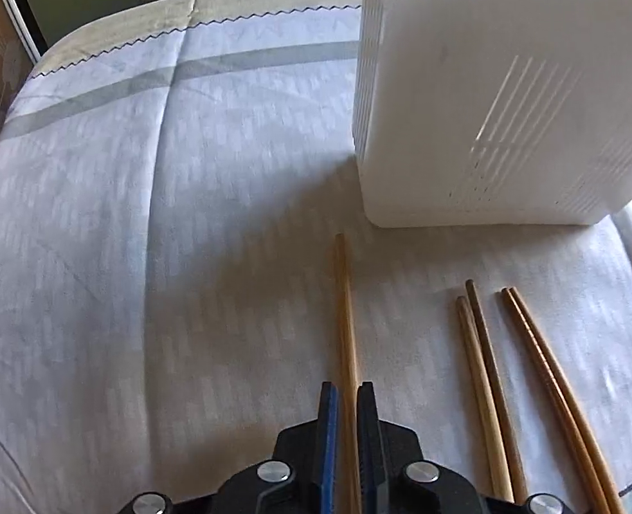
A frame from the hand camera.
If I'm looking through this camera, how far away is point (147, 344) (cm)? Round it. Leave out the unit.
15
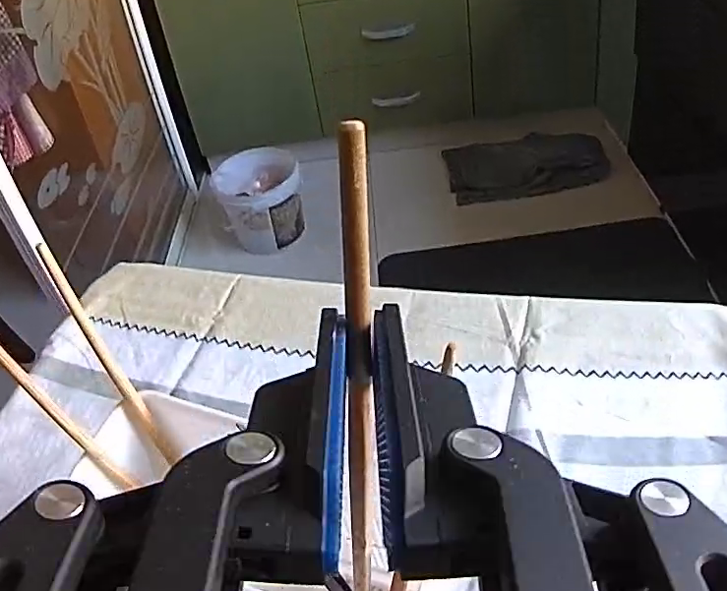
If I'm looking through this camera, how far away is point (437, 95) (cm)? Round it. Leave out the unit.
174
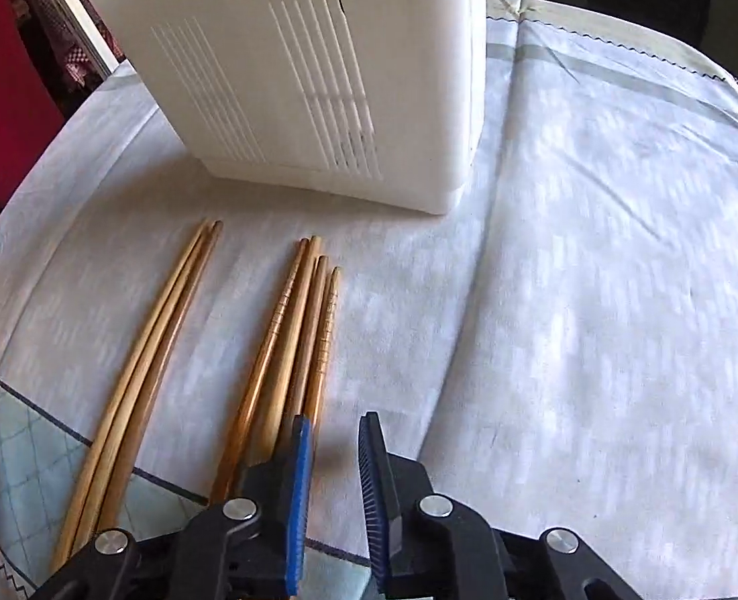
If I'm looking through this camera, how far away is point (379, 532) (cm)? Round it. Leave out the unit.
7
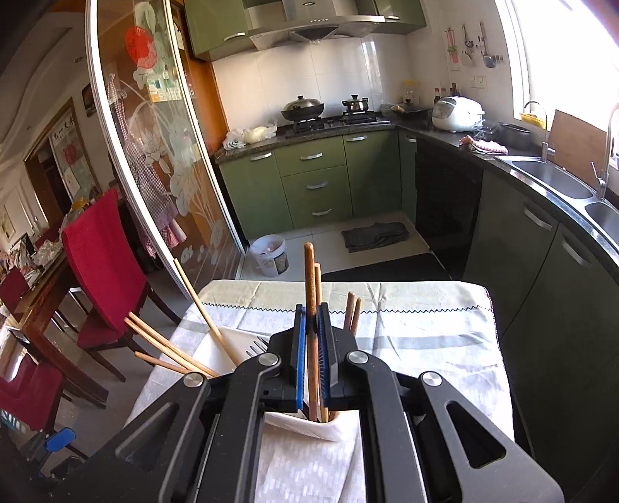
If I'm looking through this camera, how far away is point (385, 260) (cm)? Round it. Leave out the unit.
151
